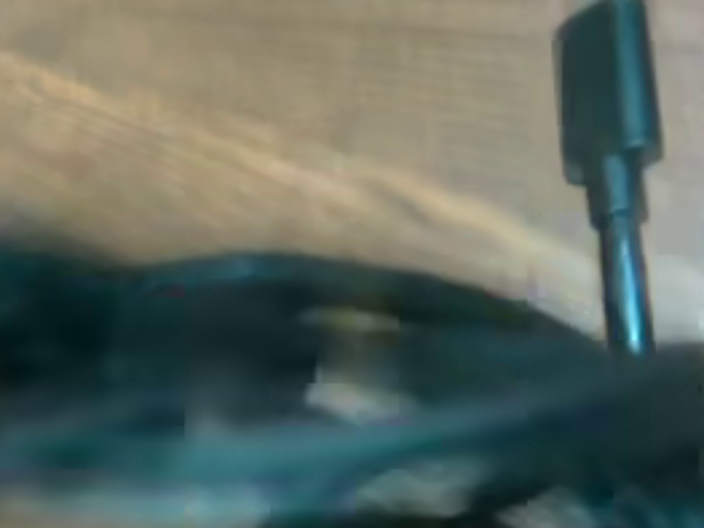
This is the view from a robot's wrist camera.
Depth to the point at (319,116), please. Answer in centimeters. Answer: approximately 36.1 cm
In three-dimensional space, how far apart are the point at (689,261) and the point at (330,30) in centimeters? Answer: approximately 17.0 cm
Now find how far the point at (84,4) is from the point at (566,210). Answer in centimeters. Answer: approximately 25.8 cm
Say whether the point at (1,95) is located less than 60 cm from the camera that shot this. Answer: yes
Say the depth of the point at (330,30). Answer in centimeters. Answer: approximately 37.9 cm
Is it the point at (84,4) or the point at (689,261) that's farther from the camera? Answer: the point at (84,4)
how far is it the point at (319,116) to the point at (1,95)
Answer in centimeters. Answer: approximately 17.1 cm
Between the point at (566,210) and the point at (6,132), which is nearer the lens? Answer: the point at (566,210)
